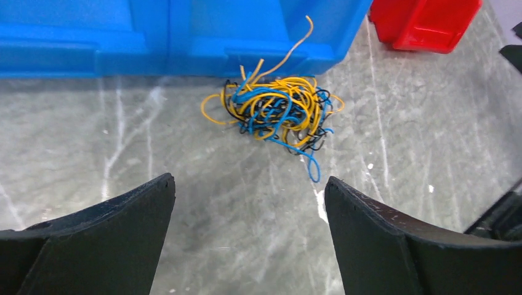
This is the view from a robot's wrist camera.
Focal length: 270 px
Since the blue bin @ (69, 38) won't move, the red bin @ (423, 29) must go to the left in the image to meet it.
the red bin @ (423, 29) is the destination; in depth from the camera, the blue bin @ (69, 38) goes farther
